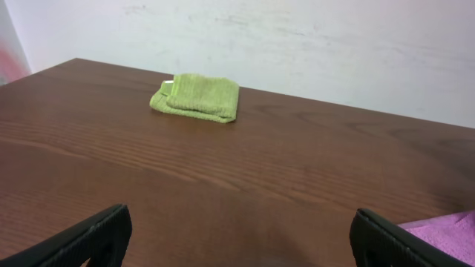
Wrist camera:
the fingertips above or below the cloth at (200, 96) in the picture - below
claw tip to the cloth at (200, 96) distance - 16.1 inches
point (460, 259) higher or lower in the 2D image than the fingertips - lower
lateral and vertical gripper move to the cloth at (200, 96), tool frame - 3.1 inches left, then 2.9 inches down
